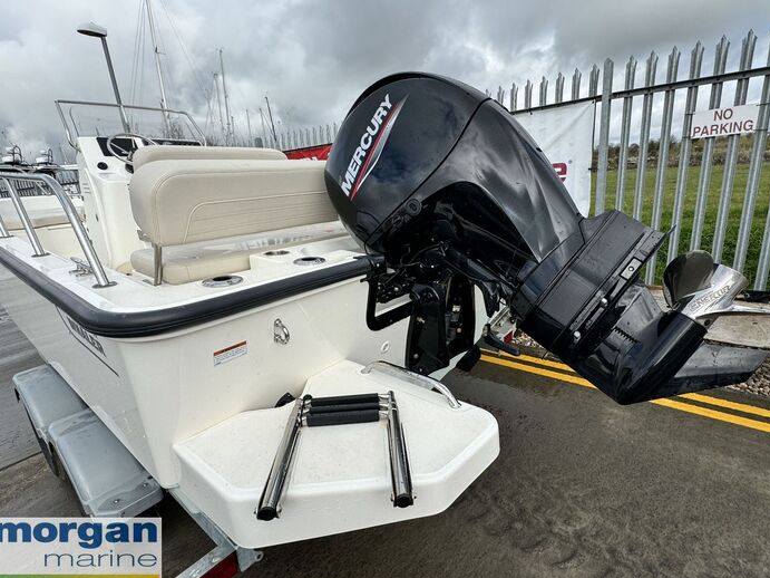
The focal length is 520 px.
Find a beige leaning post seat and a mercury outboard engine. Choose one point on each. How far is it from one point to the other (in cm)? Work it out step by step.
Beige leaning post seat: at (222, 213), depth ≈ 177.7 cm
Mercury outboard engine: at (516, 247), depth ≈ 152.3 cm
Gap across the image ≈ 93.8 cm
Depth gap = 177.7 - 152.3 = 25.4 cm
Total distance = sqrt(gap across the image^2 + depth gap^2) = sqrt(93.8^2 + 25.4^2) = 97.2 cm
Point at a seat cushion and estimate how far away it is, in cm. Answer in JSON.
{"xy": [224, 253], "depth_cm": 208.0}
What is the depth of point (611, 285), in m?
1.45
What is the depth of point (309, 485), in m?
1.29
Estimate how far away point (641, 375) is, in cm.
140.9
